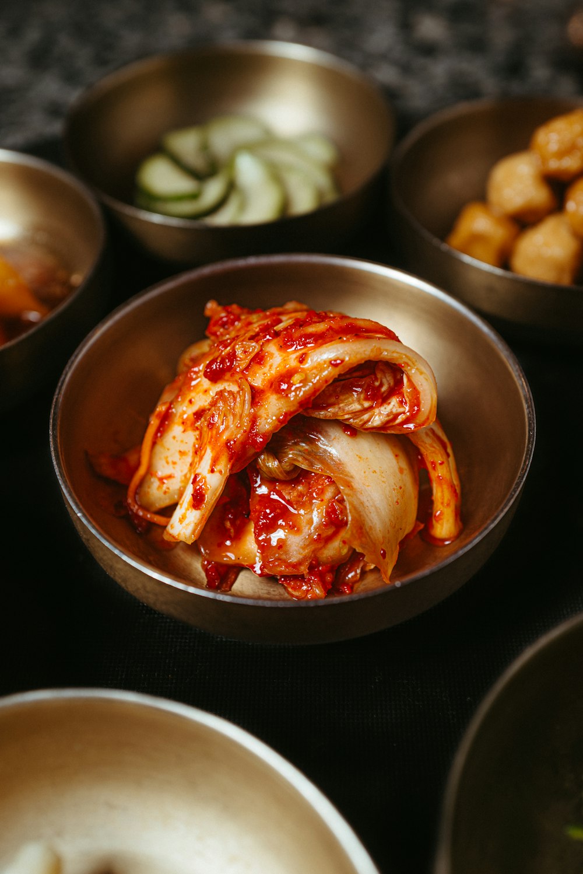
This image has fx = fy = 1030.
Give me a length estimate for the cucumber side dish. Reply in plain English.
Maybe 2.8 inches.

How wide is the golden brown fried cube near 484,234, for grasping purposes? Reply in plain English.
0.8 inches, roughly.

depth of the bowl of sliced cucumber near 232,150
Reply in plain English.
About 15.1 inches from the camera.

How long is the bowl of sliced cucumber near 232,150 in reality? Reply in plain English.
It's 4.7 inches long.

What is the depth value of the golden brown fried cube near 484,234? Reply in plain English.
It's 13.4 inches away.

